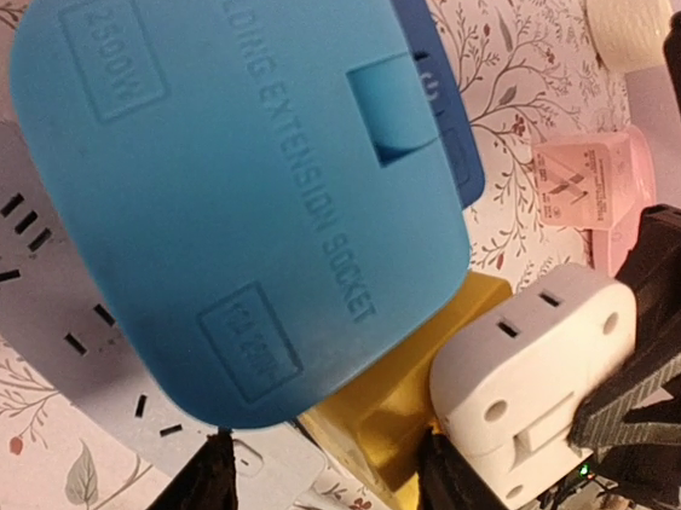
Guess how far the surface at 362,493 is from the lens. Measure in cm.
Approximately 20.9 cm.
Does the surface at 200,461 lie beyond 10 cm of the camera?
No.
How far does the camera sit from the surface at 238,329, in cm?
It's about 4.6 cm away.
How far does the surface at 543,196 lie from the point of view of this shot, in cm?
I'd estimate 27.1 cm.
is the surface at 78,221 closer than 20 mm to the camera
No.
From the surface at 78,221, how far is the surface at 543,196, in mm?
My estimate is 294 mm.
